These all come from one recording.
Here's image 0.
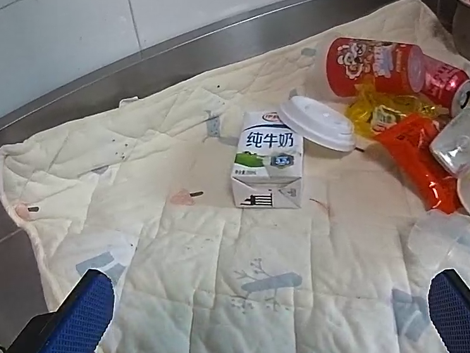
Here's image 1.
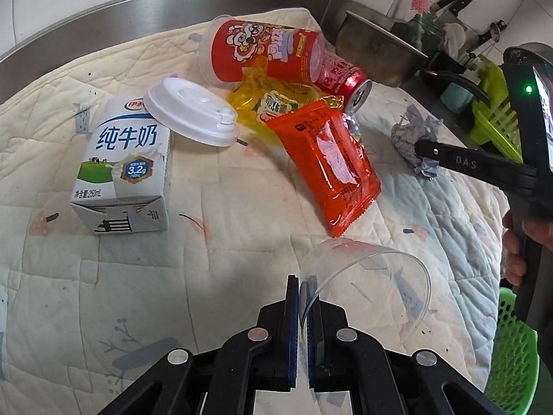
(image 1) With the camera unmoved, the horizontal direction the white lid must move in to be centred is right.
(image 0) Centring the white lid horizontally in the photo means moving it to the left.
